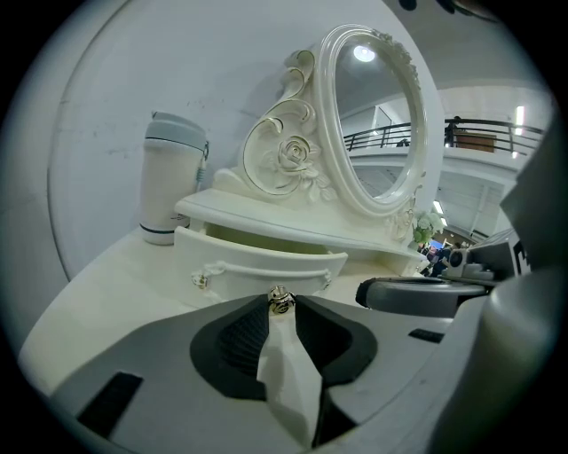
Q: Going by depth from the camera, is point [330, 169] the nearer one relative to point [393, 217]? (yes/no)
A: yes
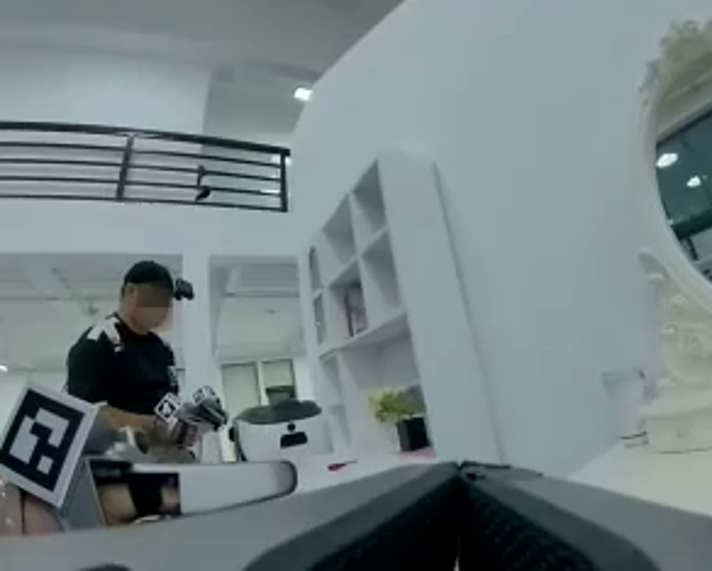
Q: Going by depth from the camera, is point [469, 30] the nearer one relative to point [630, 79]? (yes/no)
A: no
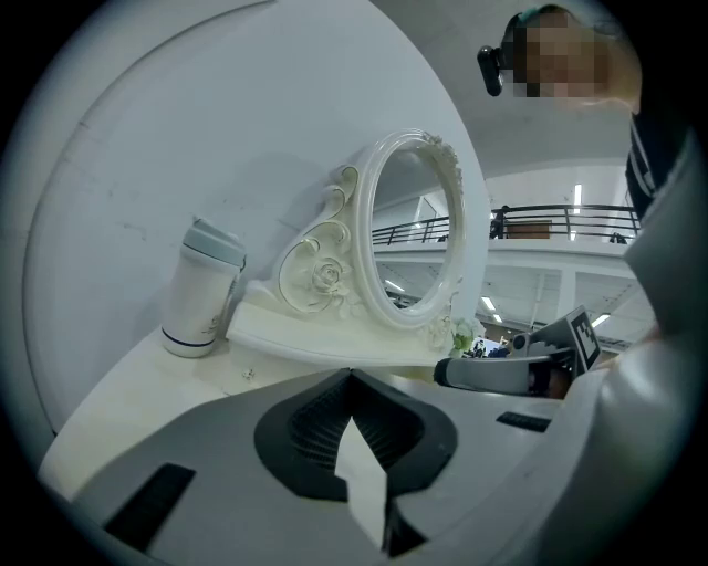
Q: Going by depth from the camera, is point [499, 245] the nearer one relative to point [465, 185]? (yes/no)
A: no
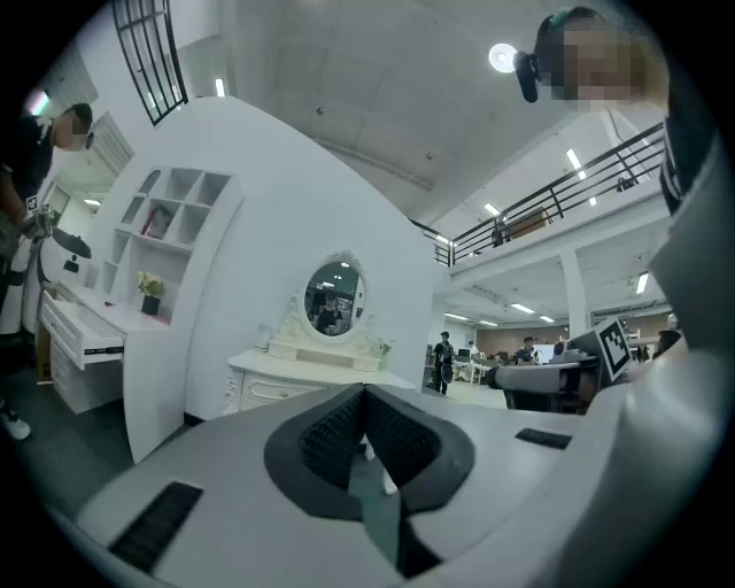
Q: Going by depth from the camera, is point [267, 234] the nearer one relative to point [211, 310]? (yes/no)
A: no
